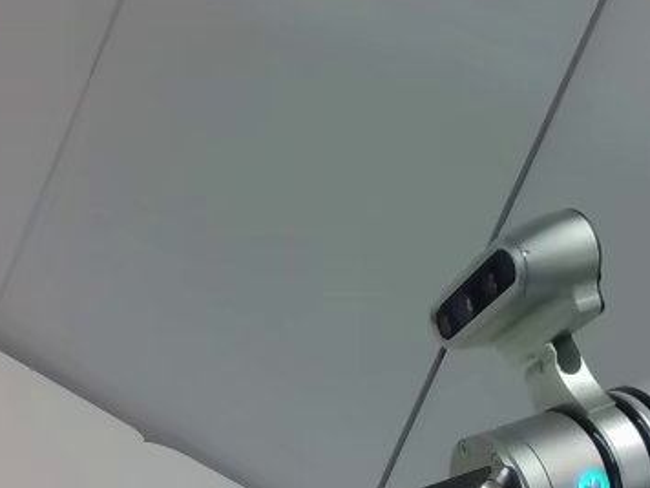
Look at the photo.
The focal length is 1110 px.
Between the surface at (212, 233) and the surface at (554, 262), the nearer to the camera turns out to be the surface at (554, 262).
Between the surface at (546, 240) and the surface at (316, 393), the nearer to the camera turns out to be the surface at (546, 240).
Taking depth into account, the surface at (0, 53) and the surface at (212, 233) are 26 centimeters apart.
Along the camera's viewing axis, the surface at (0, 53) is 100 centimeters out.
